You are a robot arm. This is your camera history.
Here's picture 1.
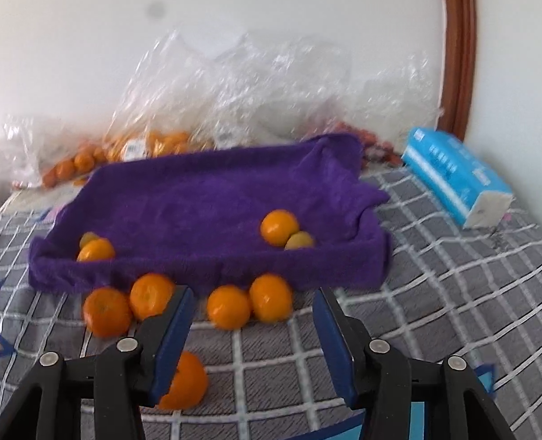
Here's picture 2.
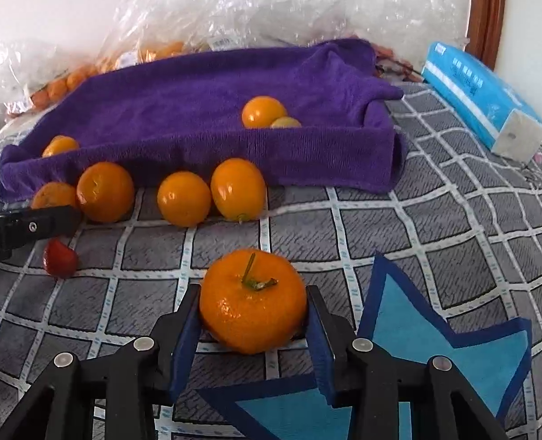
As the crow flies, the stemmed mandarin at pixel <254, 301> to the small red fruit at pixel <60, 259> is 116 mm.
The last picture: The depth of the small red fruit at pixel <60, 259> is 122 mm.
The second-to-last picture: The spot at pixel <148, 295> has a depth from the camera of 183 mm.
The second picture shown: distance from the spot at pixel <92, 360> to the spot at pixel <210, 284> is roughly 53 mm
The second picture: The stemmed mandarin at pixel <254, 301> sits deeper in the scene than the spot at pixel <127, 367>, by 36 mm.
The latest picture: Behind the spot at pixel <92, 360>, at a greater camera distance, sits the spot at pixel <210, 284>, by 38 mm.
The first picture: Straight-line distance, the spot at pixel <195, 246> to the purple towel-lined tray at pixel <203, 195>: 89 mm.
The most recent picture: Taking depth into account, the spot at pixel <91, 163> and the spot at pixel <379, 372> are 196 mm apart.
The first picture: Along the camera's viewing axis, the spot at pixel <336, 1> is 381 mm out.
